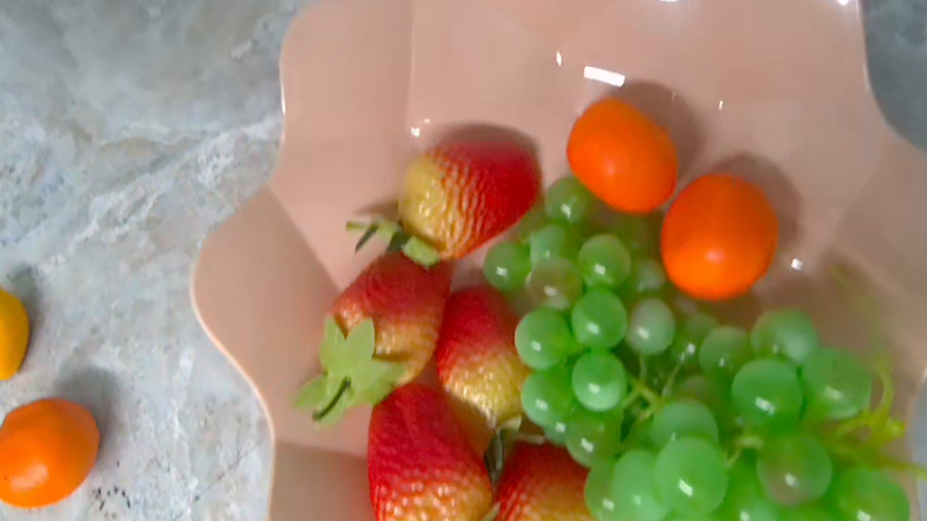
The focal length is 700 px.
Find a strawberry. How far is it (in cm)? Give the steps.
Position in the image: (383, 321)
Endpoints: (354, 405), (408, 258)
Size in the image = √((408 - 354)² + (405 - 258)²) = 157 px
Physical size ≈ 5.5 cm
Depth = focal length × physical size / size in the image = 700 × 5.5 / 157 = 24.5 cm
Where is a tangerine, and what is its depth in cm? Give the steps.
Position in the image: (720, 227)
Endpoints: (690, 295), (746, 182)
Size in the image = √((746 - 690)² + (295 - 182)²) = 126 px
Physical size ≈ 4.2 cm
Depth = focal length × physical size / size in the image = 700 × 4.2 / 126 = 23.3 cm
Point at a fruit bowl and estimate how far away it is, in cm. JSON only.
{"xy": [569, 12], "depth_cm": 27.3}
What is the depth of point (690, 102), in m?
0.266
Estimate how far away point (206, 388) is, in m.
0.310
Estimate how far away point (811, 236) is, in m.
0.242
